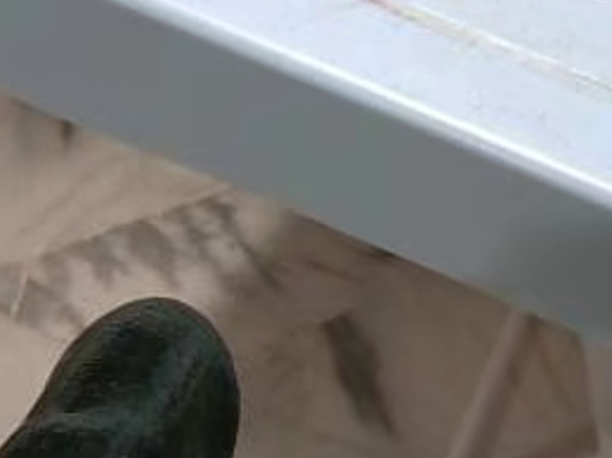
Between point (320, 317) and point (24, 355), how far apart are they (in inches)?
11.38

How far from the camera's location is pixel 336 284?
1051 millimetres

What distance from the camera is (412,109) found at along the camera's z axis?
0.189 m

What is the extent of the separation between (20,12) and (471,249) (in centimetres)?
10.7

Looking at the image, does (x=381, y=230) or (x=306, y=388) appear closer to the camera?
(x=381, y=230)

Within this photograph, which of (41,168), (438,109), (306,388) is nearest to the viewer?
(438,109)

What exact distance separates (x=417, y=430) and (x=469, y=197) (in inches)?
30.30

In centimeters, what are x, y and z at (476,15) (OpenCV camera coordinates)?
(3.7, -4.6, 21.1)

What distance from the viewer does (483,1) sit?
214 mm

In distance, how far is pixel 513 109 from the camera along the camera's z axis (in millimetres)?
190

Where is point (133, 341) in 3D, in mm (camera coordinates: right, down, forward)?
(-16, 11, 92)

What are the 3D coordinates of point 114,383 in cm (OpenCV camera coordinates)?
(-1.6, 1.3, 8.4)

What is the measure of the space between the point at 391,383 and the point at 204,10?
796 millimetres

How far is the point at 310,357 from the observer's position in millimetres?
983

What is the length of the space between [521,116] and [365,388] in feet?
2.600

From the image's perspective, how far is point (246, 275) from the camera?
105.6 cm

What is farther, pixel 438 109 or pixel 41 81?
pixel 41 81

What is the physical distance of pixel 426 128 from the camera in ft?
0.617

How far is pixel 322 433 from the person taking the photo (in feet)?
3.039

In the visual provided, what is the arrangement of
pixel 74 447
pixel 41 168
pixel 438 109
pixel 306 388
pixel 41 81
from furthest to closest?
1. pixel 41 168
2. pixel 306 388
3. pixel 41 81
4. pixel 438 109
5. pixel 74 447

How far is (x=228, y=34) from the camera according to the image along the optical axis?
19.9 cm

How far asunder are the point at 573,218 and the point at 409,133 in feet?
0.118

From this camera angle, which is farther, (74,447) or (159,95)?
(159,95)
